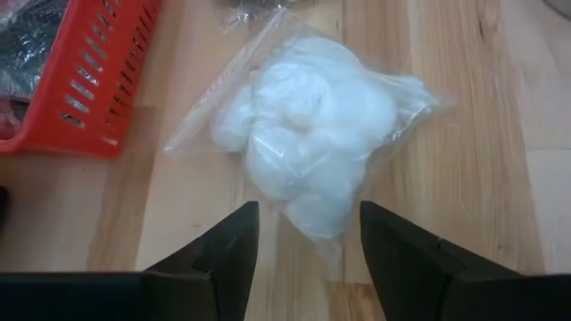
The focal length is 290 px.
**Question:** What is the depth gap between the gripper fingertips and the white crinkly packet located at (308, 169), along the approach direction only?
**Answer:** around 0.006 meters

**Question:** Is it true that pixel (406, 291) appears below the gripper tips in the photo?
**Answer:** yes

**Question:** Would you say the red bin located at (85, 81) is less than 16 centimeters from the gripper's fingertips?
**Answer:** yes

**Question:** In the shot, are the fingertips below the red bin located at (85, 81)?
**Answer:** yes

